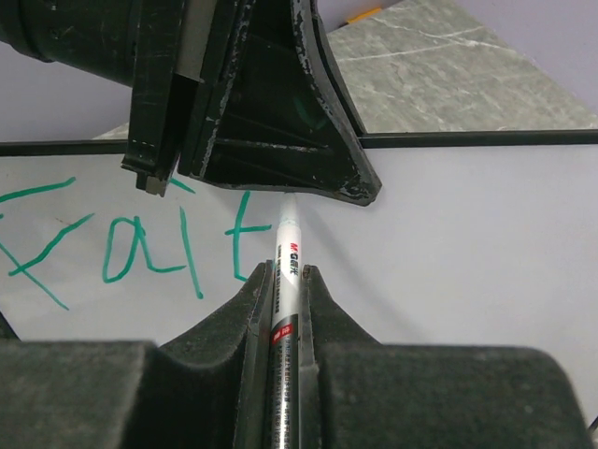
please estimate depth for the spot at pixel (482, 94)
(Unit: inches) About 22.0 in
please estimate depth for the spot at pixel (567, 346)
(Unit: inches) About 10.1 in
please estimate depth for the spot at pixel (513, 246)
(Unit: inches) About 8.2 in
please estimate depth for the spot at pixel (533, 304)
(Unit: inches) About 9.2 in
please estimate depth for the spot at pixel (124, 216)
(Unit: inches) About 8.0 in
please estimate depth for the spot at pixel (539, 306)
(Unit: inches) About 9.2 in
